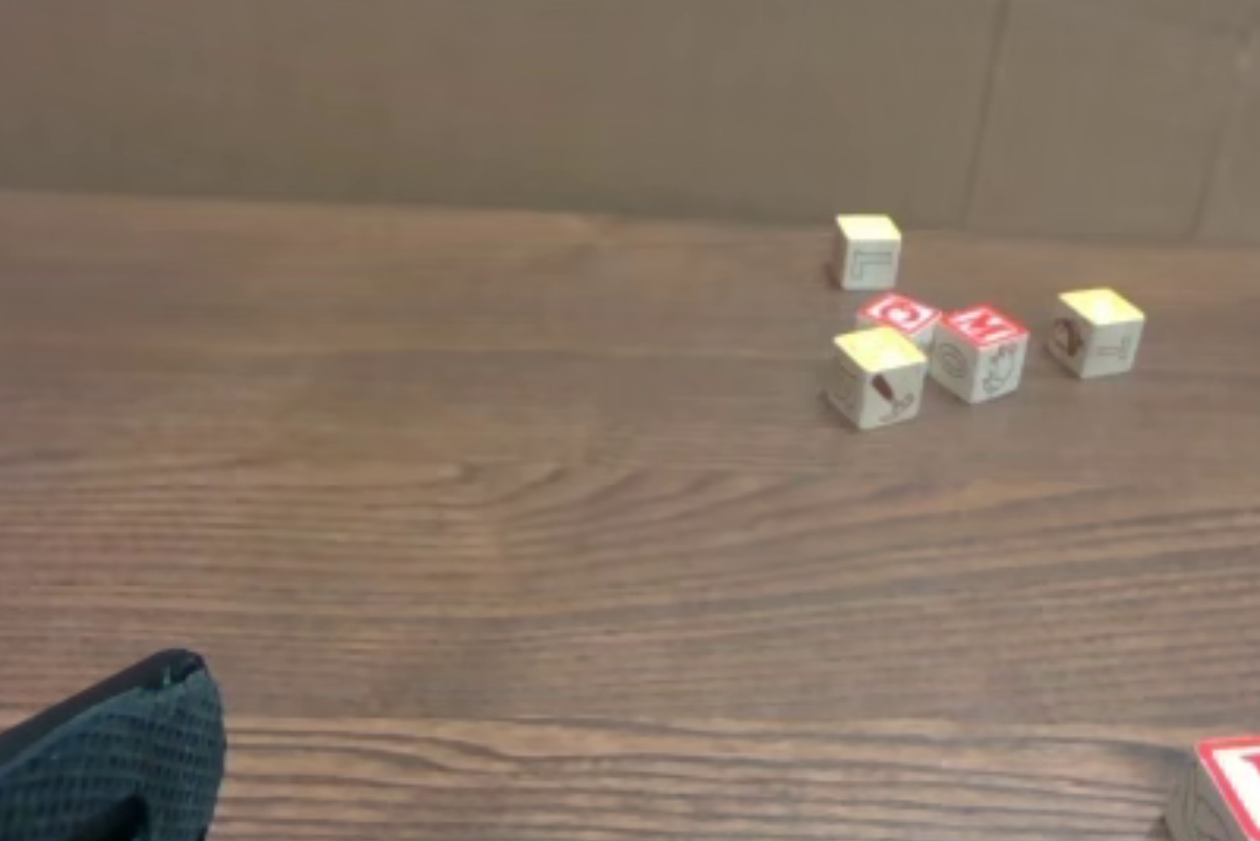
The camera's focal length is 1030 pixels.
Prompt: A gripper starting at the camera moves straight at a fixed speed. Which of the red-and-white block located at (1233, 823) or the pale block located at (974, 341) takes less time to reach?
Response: the red-and-white block

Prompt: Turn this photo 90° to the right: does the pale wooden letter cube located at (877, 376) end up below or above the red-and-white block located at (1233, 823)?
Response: above

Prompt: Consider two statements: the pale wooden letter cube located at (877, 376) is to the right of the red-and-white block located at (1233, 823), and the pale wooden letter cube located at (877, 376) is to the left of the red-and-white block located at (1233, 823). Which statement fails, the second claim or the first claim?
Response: the first claim

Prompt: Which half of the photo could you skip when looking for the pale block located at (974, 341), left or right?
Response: left

